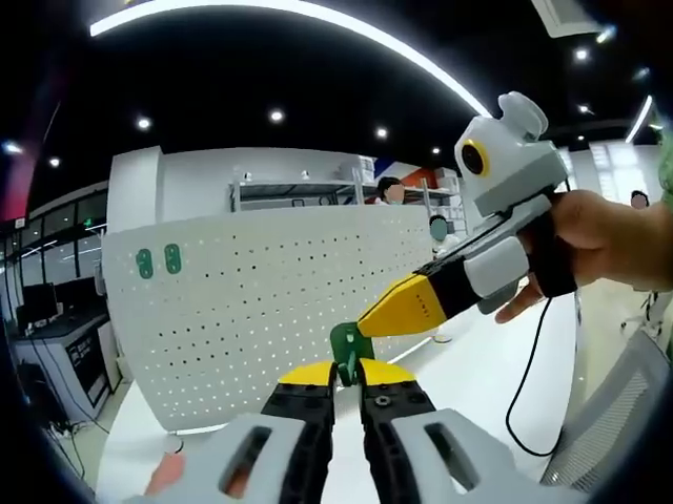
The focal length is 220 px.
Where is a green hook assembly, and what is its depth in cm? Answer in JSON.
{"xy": [345, 347], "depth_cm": 12.2}
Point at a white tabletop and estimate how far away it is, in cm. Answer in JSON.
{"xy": [463, 368], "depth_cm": 38.6}
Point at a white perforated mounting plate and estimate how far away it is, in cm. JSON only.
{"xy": [263, 305], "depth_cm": 33.7}
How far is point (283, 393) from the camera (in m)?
0.069
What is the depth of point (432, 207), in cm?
390.3
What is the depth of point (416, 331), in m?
0.105
